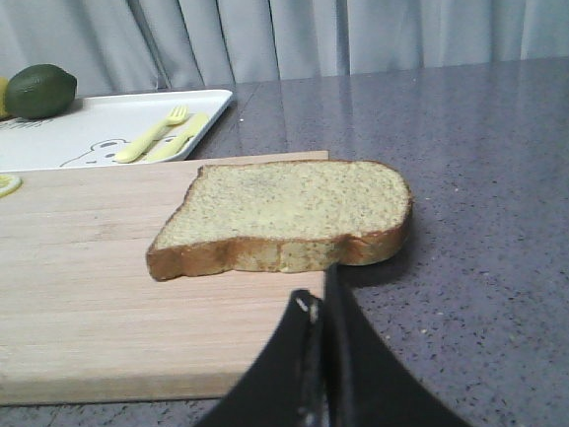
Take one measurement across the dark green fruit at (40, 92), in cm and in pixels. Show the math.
True size ≈ 6.8 cm
Opposite edges: (40, 64), (40, 117)
Size in the image = 117 - 64 = 53 px
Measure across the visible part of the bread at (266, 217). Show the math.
True size ≈ 13.9 cm
Opposite edges: (166, 223), (412, 209)
Size in the image = sqrt((412 - 166)^2 + (223 - 209)^2) = 246 px
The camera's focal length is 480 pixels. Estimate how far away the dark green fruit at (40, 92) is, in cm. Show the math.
Distance from the camera = focal length * true size / size in the image = 480 * 6.8 / 53 = 61.6 cm
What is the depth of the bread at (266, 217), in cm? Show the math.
Distance from the camera = focal length * true size / size in the image = 480 * 13.9 / 246 = 27.1 cm
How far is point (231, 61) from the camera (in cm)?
75.1
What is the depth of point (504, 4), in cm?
69.7
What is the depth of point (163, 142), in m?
0.509
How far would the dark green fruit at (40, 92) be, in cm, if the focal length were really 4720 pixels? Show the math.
Distance from the camera = focal length * true size / size in the image = 4720 * 6.8 / 53 = 605.6 cm
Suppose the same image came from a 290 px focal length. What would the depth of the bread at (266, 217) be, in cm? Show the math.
Distance from the camera = focal length * true size / size in the image = 290 * 13.9 / 246 = 16.4 cm
